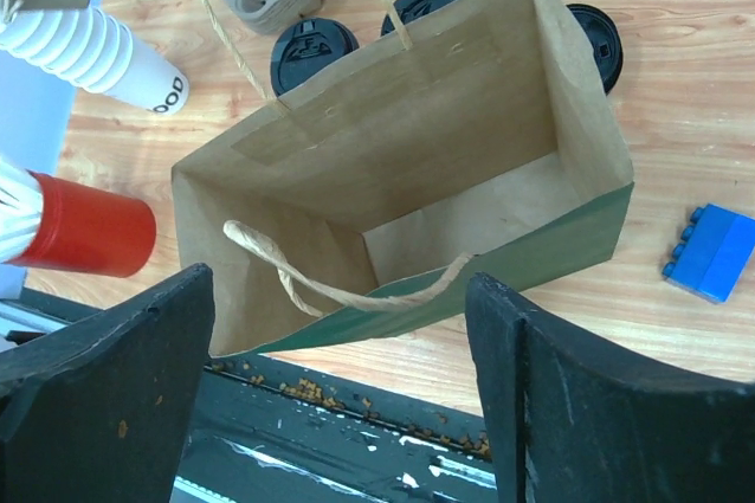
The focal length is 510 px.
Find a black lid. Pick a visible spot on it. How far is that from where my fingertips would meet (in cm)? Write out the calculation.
Where the fingertips would meet: at (337, 277), depth ≈ 14.9 cm
Black lid: at (316, 40), depth ≈ 45.5 cm
Ahead = object depth − fingertip depth = 45.5 − 14.9 = 30.6 cm
Right of the fingertips ≈ -3.1 cm
Down from the fingertips ≈ -17.5 cm
Distance = √(ahead² + right² + down²) = √(30.6² + (-3.1)² + (-17.5)²) = 35.4 cm
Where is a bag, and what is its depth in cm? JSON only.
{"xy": [441, 150], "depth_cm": 37.7}
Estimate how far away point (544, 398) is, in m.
0.08
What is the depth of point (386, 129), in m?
0.32
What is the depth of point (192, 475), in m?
0.55
